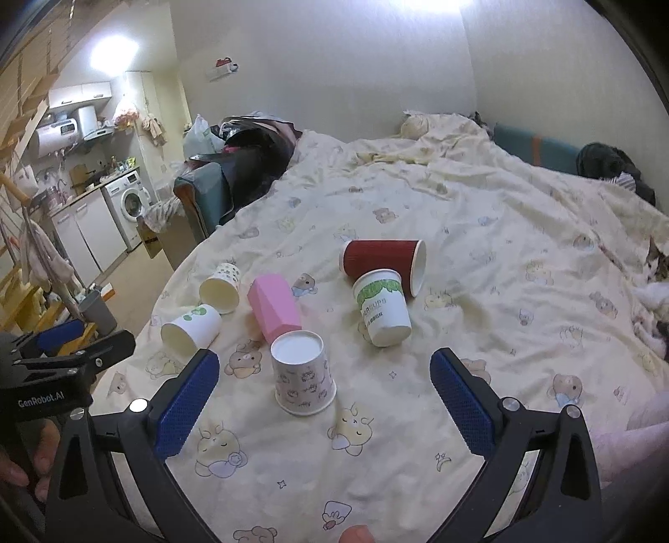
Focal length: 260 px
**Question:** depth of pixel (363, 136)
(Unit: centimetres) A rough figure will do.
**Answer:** 149 centimetres

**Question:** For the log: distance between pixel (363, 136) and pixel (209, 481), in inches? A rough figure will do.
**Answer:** 70 inches

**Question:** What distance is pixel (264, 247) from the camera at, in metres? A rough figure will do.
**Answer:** 0.55 metres

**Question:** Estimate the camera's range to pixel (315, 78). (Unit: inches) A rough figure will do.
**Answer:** 51 inches

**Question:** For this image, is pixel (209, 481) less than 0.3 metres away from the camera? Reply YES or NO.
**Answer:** YES

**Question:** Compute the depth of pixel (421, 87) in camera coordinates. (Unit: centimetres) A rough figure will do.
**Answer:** 127 centimetres

